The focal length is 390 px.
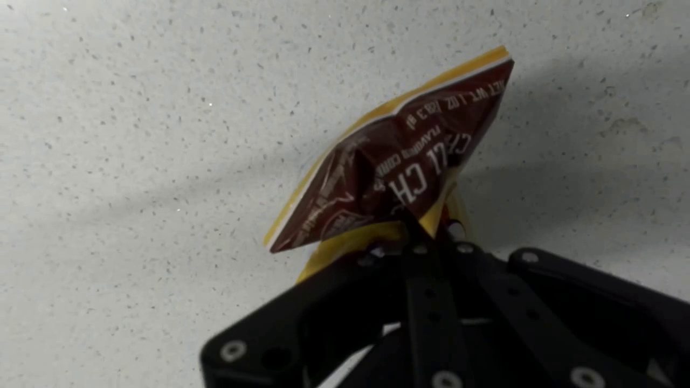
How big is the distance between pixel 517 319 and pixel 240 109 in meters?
0.190

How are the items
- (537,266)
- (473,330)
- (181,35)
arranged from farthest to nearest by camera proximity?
(181,35) → (537,266) → (473,330)

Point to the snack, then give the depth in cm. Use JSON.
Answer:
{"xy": [399, 157], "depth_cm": 13.0}

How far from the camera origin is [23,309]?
0.295 meters

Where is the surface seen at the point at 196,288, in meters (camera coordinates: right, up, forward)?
(-0.110, -0.071, 0.283)

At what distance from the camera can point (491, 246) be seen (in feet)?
0.863

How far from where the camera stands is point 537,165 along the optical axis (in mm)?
239

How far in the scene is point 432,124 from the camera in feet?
0.437

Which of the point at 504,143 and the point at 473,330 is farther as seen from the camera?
the point at 504,143

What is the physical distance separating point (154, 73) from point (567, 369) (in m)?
0.234

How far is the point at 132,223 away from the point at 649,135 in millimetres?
326

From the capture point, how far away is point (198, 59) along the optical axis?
21.9 centimetres

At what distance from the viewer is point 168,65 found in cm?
22.0

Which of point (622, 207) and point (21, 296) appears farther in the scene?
point (21, 296)

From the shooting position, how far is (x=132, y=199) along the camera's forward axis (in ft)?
0.838

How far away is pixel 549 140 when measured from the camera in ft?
0.764

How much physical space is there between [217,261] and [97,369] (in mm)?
155

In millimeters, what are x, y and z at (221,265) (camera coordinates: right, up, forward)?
(-89, -53, 275)
